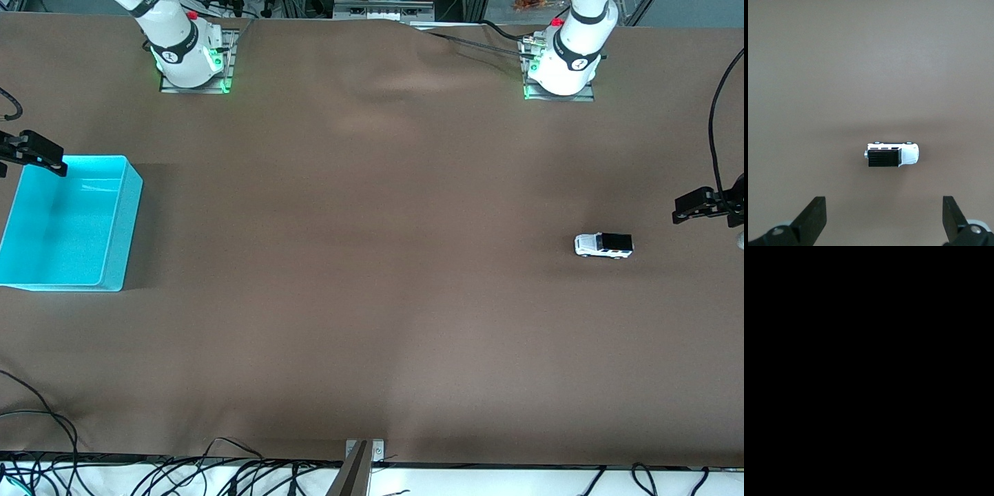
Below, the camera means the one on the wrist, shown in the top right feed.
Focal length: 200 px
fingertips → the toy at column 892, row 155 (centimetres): 29.4
